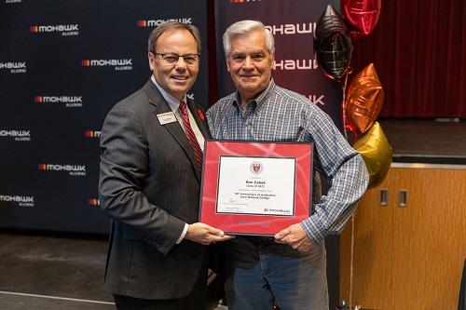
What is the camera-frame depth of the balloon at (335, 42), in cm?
246.9
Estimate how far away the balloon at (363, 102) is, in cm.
254.3
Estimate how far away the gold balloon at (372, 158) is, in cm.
247.1
